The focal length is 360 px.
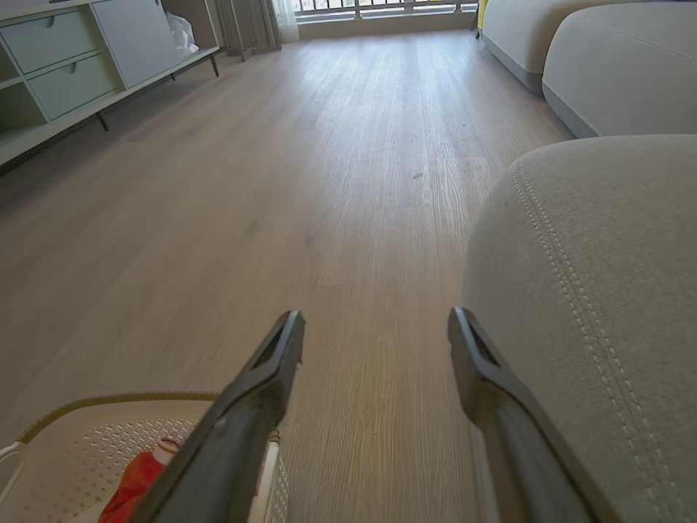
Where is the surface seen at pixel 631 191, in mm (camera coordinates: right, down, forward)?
(218, -54, 260)

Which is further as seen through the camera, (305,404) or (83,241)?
(83,241)

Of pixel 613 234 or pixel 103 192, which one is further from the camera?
pixel 103 192

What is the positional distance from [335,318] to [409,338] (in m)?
0.138

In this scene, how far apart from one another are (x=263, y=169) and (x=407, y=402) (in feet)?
2.919

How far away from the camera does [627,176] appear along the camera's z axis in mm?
275

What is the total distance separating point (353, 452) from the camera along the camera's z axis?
0.479 metres

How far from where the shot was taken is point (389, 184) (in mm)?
999

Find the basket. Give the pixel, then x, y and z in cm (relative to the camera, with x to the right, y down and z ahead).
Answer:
(88, 436), at (-27.6, 18.7, 39.2)

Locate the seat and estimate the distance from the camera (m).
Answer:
[669, 290], 0.189 m

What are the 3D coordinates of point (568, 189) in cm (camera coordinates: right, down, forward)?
(18.6, -6.0, 29.1)

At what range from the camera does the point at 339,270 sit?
2.464ft

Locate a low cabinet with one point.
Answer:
(17, 80)

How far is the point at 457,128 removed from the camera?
1248 millimetres

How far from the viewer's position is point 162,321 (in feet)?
2.308

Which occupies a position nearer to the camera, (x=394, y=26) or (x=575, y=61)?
(x=575, y=61)

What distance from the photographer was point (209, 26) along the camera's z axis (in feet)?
7.084

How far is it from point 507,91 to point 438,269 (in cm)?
119.1

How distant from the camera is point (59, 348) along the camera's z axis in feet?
2.253

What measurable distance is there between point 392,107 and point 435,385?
4.141 feet
